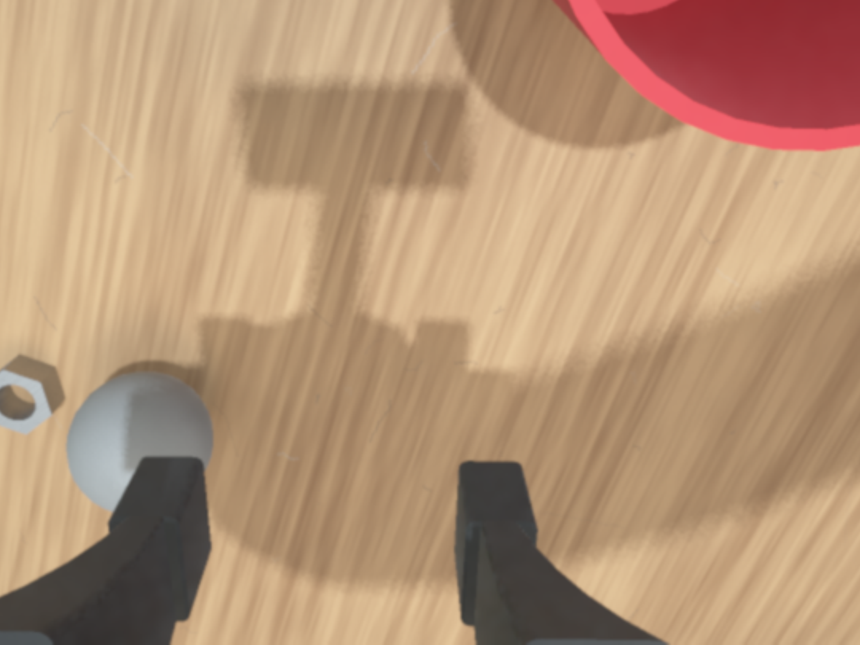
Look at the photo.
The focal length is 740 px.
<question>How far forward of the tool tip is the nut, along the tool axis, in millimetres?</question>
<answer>93 mm</answer>
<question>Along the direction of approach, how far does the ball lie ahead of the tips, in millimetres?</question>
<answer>63 mm</answer>
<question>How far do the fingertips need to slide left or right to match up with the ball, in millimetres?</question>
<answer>58 mm to the left</answer>
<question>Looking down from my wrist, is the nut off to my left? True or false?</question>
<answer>true</answer>
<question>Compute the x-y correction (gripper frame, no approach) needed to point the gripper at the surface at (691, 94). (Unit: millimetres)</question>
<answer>53 mm to the right / 68 mm up</answer>
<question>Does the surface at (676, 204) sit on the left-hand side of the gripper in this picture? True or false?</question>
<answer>false</answer>
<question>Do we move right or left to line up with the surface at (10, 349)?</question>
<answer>left</answer>
